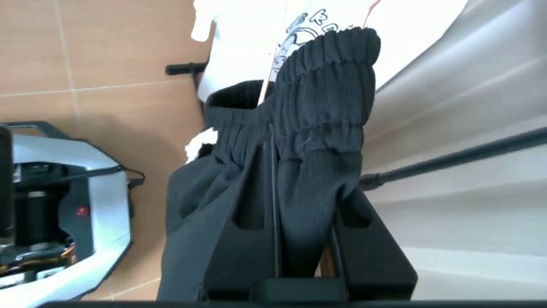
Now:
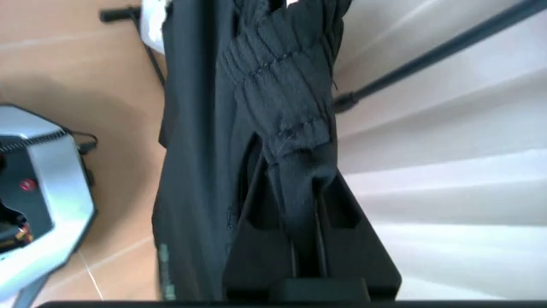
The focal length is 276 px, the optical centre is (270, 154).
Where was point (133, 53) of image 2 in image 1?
[187, 102]
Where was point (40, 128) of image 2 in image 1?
[102, 163]
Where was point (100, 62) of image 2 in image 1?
[158, 108]
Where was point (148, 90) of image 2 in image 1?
[194, 135]
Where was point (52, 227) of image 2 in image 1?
[93, 252]
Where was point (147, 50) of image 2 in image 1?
[199, 102]
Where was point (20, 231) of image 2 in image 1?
[66, 250]
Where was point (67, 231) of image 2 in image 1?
[104, 257]
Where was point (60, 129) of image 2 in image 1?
[117, 165]
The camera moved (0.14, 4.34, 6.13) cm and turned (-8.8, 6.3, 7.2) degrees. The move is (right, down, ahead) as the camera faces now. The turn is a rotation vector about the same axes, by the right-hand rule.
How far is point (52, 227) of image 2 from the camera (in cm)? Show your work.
In image 1: (93, 252)
Lens distortion: small
Without the rotation = (93, 252) rotated by (8.8, -6.3, -7.2) degrees = (69, 236)
Parallax in x = 69 − 52 = 17 px
Pixels from centre = 69 − 270 = -201 px
Depth = (focal length × move right − pixels from centre × move ahead) / parallax = (276 × 0.14 − (-201) × 6.13) / 17 = (38.64 − (-1232.13)) / 17 = 1270.77 / 17 = 74.8 cm
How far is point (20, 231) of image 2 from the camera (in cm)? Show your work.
In image 1: (66, 250)
Lens distortion: small
Without the rotation = (66, 250) rotated by (8.8, -6.3, -7.2) degrees = (39, 238)
Parallax in x = 39 − 20 = 19 px
Pixels from centre = 39 − 270 = -231 px
Depth = (focal length × move right − pixels from centre × move ahead) / parallax = (276 × 0.14 − (-231) × 6.13) / 19 = (38.64 − (-1416.03)) / 19 = 1454.67 / 19 = 76.6 cm
